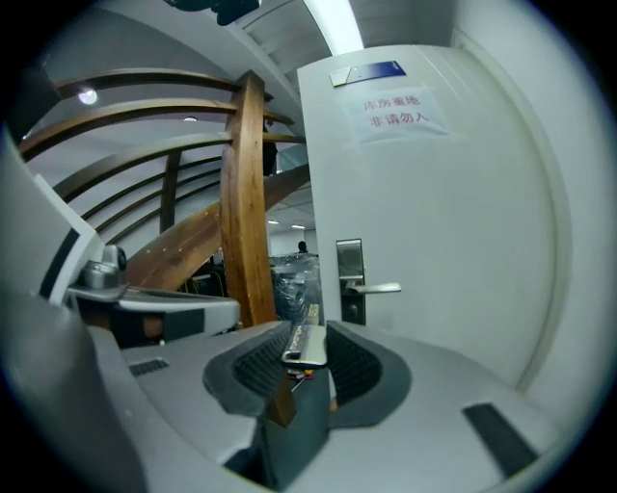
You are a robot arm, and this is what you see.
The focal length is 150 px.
Which is further off, the spot at pixel (235, 311) or the spot at pixel (316, 300)?

spot at pixel (316, 300)

distance from camera to the spot at pixel (386, 128), in millimeters?

315

Taking 890 mm as the threshold, is the spot at pixel (356, 161) beyond it from the camera?

No.

How distant is the spot at pixel (422, 306) from the spot at pixel (386, 128), in millimeters?

497

Compare the depth of the spot at pixel (298, 337) and the spot at pixel (422, 306). Which is farther?

spot at pixel (422, 306)

